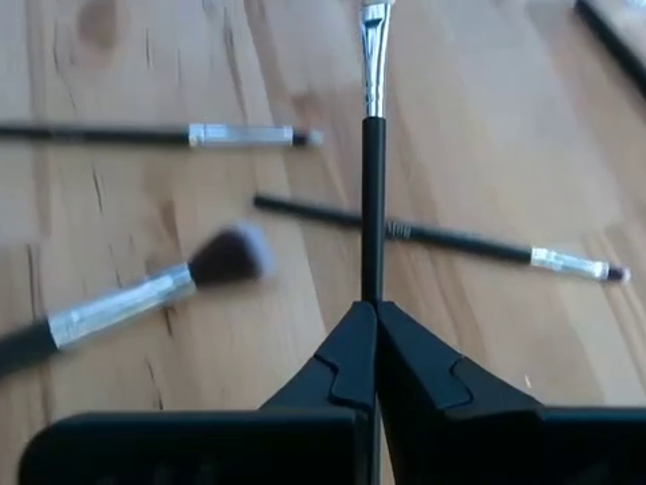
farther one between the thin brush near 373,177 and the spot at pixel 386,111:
spot at pixel 386,111
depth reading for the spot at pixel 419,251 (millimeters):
161
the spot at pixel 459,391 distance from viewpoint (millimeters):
62
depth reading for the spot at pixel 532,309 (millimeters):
154
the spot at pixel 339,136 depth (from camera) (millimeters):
178
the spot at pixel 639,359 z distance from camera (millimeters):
149
